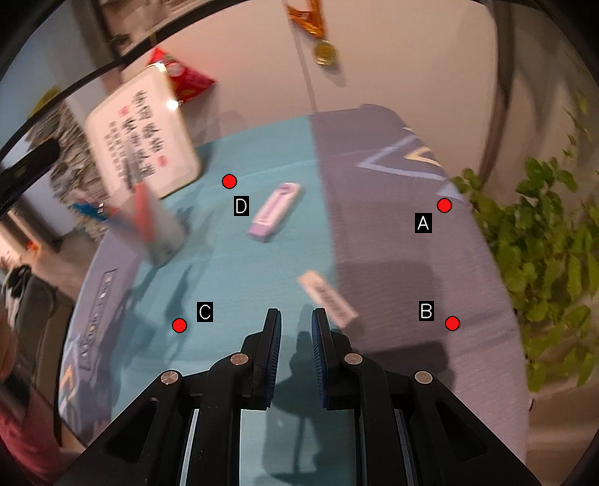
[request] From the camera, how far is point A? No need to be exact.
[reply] 0.20 m
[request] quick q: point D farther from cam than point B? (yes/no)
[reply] Yes
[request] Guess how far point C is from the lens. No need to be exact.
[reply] 0.20 m
